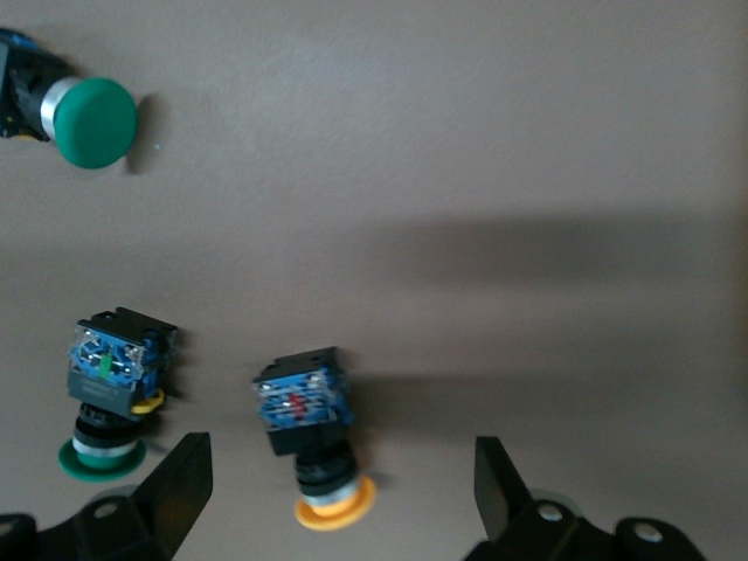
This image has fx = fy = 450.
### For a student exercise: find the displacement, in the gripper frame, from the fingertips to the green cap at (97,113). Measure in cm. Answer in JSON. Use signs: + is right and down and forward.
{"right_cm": -10.1, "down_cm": -12.5, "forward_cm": 3.2}

